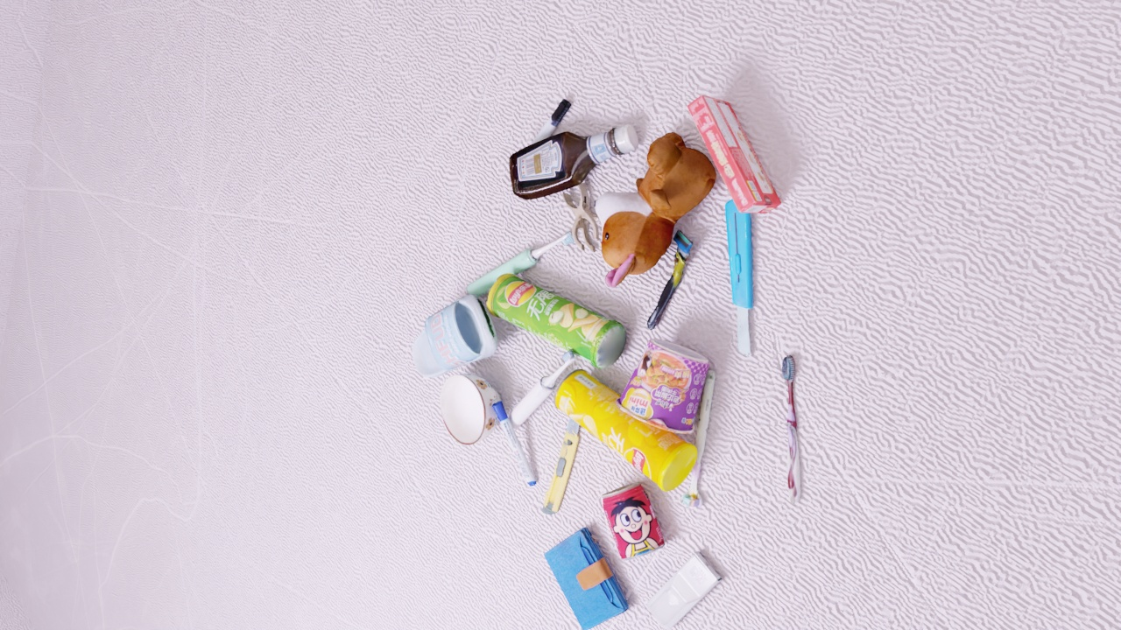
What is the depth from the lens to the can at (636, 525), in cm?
112.3
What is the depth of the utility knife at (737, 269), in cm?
102.3
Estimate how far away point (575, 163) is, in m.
1.12
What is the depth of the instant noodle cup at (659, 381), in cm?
105.5
